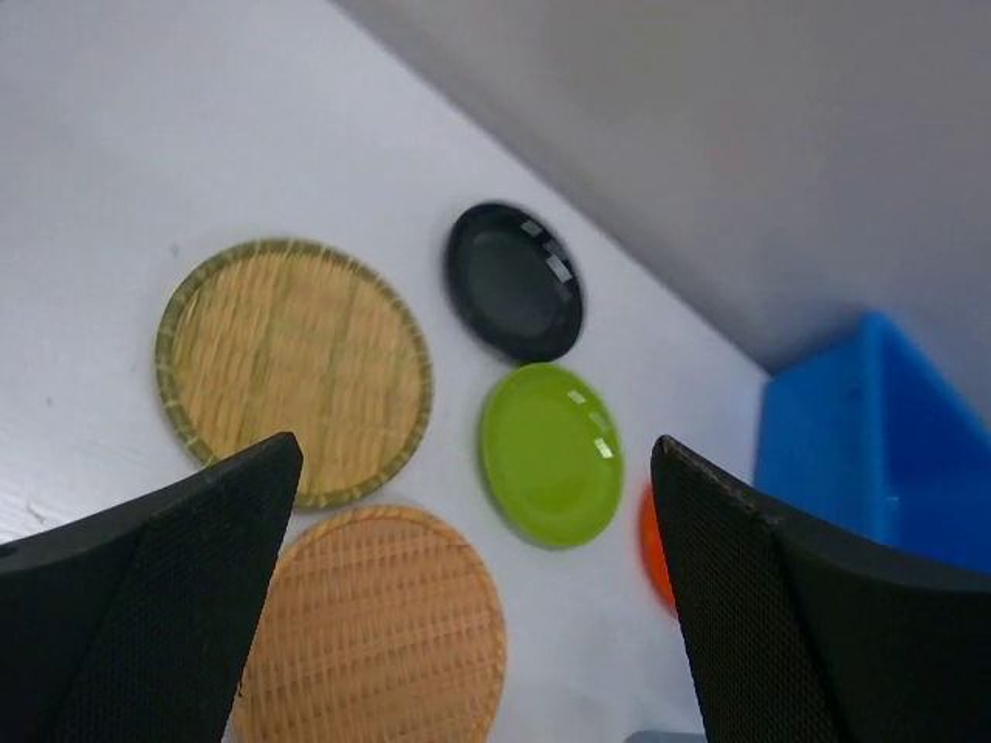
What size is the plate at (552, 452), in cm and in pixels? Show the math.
Physical size ~ 15.0 cm
Edge pixels: (552, 364), (552, 545)
Size in pixels = 545 - 364 = 181 px
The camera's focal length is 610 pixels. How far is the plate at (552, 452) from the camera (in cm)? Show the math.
Distance = focal length * physical size / size in pixels = 610 * 15.0 / 181 = 50.6 cm
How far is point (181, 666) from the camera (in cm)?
9.4
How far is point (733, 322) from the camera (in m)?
0.739
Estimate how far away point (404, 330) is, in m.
0.439
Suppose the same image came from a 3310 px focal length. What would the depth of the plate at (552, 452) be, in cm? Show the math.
Distance = focal length * physical size / size in pixels = 3310 * 15.0 / 181 = 274.3 cm
